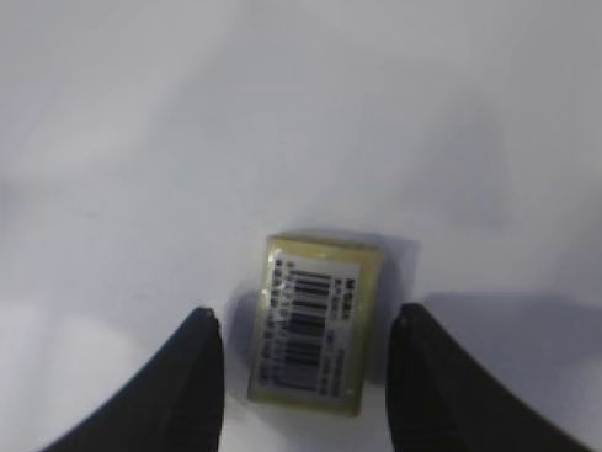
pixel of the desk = (97, 73)
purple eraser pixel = not in frame
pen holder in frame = no
